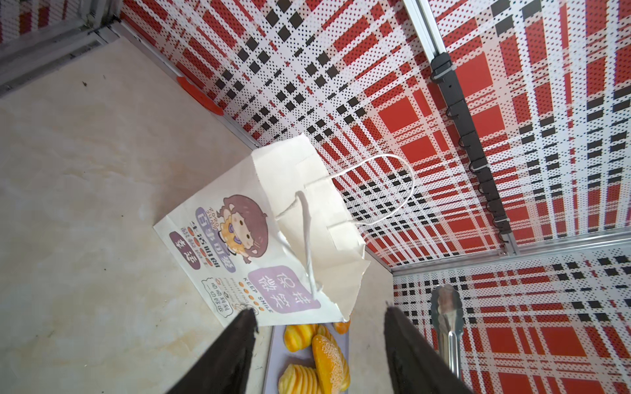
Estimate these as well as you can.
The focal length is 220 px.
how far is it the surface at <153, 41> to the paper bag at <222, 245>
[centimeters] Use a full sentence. The 3D distance between the surface at <153, 41> and the paper bag at <222, 245> comes to 48.5cm.
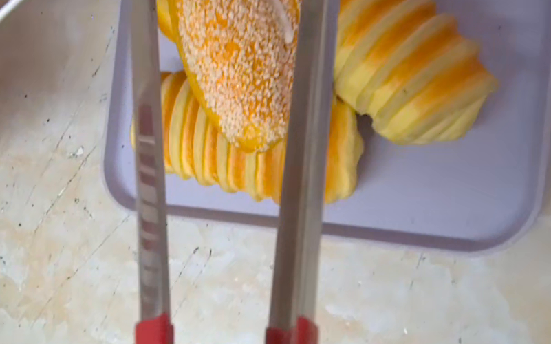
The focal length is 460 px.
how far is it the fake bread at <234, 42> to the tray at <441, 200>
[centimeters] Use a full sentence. The 3D distance between the fake bread at <234, 42> and the tray at <441, 200> comes to 14.0cm.
